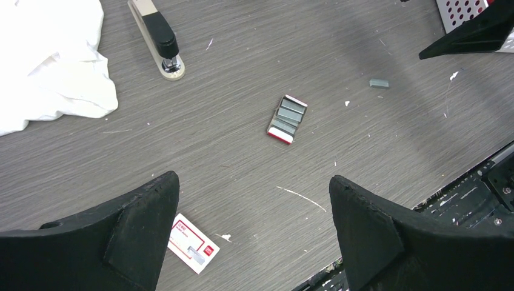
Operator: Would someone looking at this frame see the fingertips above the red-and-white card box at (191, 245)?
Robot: Yes.
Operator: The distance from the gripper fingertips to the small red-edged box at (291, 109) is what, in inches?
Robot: About 10.4 in.
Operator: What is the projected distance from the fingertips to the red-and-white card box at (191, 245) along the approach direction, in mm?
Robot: The red-and-white card box at (191, 245) is 30 mm ahead.
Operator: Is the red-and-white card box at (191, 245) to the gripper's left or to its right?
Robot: left
